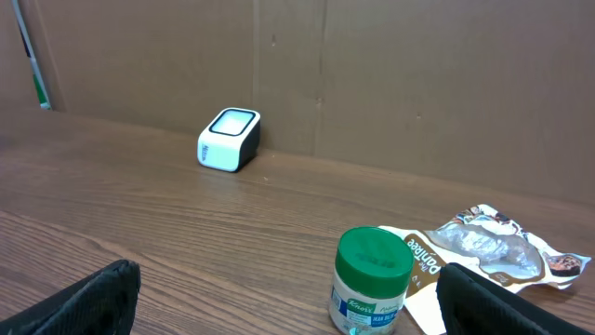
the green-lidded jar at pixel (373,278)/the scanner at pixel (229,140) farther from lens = scanner
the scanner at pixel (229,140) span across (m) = 0.114
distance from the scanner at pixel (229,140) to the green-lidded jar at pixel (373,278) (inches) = 15.4
